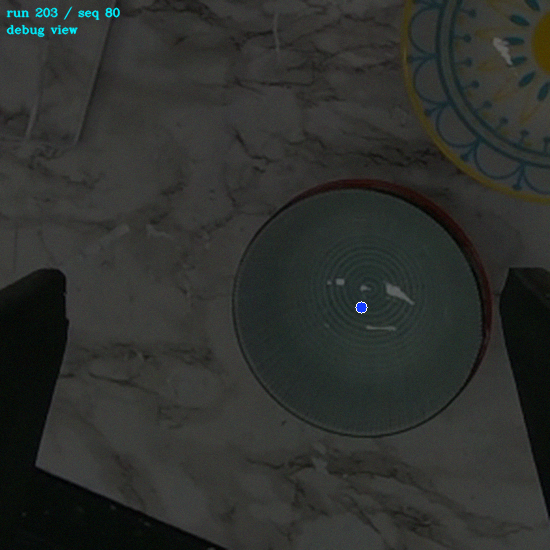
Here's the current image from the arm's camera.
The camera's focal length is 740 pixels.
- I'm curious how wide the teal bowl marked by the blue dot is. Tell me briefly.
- Maybe 0.113 metres.
